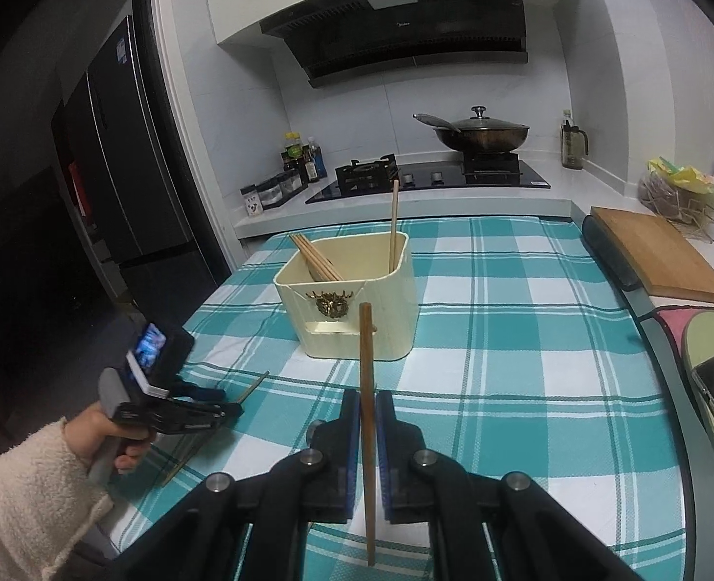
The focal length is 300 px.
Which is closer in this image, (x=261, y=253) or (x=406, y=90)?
(x=261, y=253)

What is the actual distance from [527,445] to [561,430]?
42 mm

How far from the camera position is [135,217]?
103.9cm

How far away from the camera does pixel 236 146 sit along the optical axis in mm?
957

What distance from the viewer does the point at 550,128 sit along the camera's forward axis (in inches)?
36.45

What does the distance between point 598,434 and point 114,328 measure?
3.562 meters

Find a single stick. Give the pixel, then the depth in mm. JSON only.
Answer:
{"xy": [393, 228], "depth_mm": 412}

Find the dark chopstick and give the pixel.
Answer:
(365,351)

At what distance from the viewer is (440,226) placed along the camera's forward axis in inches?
27.61

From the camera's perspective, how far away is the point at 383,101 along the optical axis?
3.622 feet

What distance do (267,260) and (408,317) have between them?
0.513 meters

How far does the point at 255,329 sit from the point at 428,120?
2.054 feet

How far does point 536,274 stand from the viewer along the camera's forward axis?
0.463 meters

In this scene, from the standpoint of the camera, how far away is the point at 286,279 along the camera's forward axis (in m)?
0.395

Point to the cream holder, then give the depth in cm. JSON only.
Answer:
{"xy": [387, 317], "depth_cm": 34.3}

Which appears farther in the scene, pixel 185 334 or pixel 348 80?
pixel 348 80

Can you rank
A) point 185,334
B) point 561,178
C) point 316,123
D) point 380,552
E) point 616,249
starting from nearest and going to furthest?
1. point 380,552
2. point 185,334
3. point 616,249
4. point 561,178
5. point 316,123

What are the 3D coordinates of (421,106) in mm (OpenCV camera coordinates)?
(259, -779, 1074)

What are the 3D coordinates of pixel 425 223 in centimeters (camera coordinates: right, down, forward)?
(16.8, -16.8, 72.1)

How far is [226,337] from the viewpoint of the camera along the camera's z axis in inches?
20.31
